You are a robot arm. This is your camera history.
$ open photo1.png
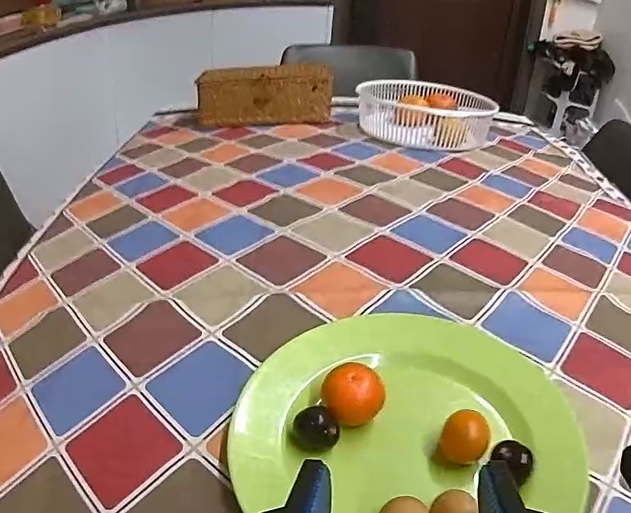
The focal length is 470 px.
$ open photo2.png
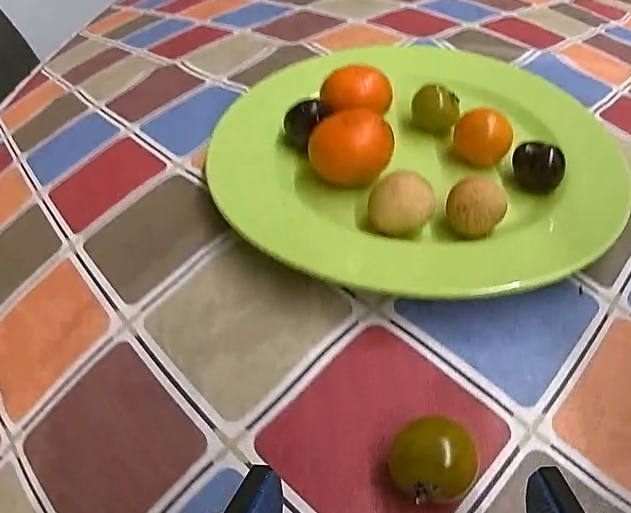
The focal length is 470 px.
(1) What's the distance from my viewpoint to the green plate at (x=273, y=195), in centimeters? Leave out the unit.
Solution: 21.6
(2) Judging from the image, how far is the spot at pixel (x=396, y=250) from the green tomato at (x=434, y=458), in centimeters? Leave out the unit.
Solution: 8.8
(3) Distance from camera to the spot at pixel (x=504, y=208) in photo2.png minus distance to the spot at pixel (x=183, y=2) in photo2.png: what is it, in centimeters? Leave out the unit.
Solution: -34.3
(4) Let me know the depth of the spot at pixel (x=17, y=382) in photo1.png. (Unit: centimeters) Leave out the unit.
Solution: 32.0
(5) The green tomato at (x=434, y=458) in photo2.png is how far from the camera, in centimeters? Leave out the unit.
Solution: 12.0
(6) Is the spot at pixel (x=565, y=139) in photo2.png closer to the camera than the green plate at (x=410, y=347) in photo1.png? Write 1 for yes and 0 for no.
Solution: 1
